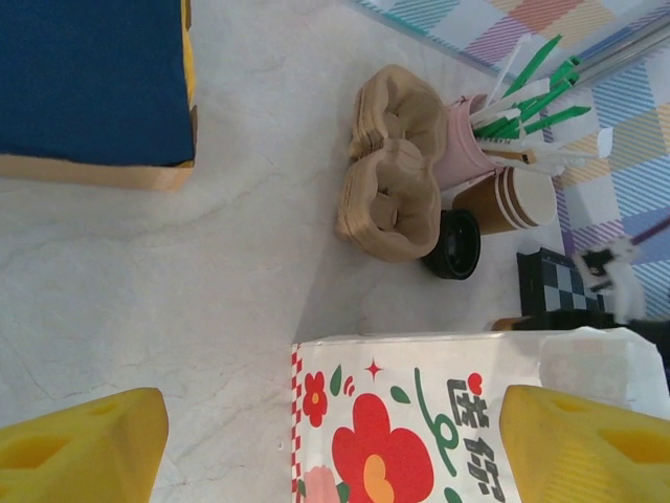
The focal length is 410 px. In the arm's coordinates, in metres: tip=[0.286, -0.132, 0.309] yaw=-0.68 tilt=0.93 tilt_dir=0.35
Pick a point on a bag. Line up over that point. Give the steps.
Bag: pixel (419, 419)
Where the gripper would land: (121, 391)
Error right in the image ≈ 0.145 m
Error up in the image ≈ -0.018 m
Image right, in the arm's axes = (cos(yaw), sin(yaw)) = (cos(-0.68), sin(-0.68)) = (0.778, -0.629)
Image up, in the arm's axes = (-sin(yaw), cos(yaw)) = (0.629, 0.778)
Move = error right * image right + error up * image up = 0.145 * (0.778, -0.629) + (-0.018) * (0.629, 0.778) = (0.101, -0.105) m
Goal = tip + move = (0.286, -0.132) + (0.101, -0.105) = (0.387, -0.237) m
Distance to move = sqrt(0.101^2 + (-0.105)^2) = 0.146 m
Lined up before the move (within 0.02 m)? 0.146 >= 0.02, so no
